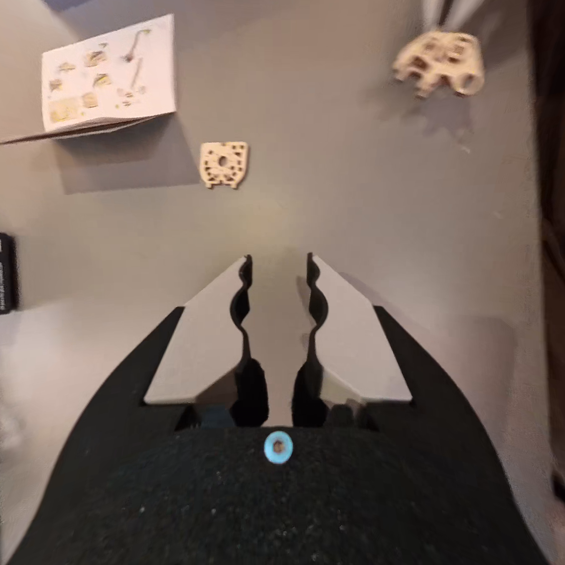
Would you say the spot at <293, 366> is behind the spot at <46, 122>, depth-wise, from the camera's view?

No.

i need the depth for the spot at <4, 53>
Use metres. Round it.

Approximately 0.28 meters.

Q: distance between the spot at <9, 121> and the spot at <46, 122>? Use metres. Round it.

Approximately 0.07 meters.

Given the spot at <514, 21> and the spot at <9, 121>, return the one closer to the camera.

The spot at <514, 21>.

